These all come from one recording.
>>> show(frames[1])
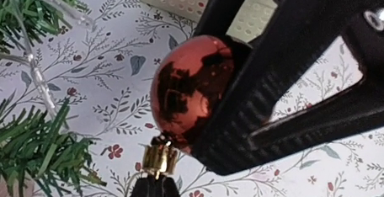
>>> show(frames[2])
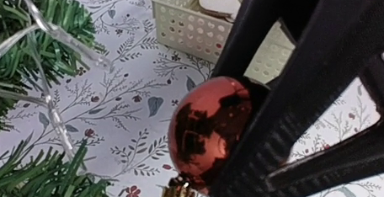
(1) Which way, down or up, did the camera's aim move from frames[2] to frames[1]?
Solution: down
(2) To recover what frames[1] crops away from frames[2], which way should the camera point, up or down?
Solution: up
